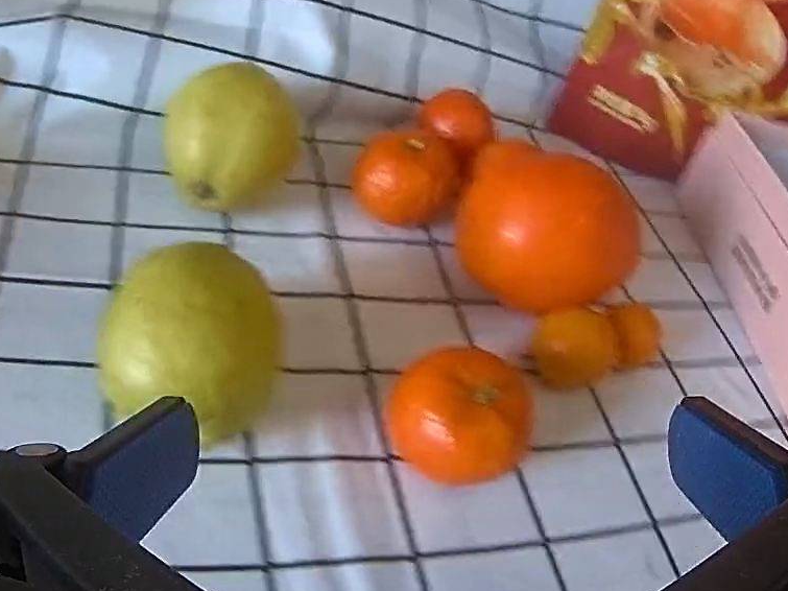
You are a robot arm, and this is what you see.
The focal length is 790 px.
Which would survive longer if the image were gradually cropped from the left: the small orange @ [407, 174] or the large orange @ [546, 227]? -> The large orange.
When the small orange @ [407, 174] and the large orange @ [546, 227] are slid together sideways, which edge of the large orange @ [546, 227] makes contact, left or right? -> Left.
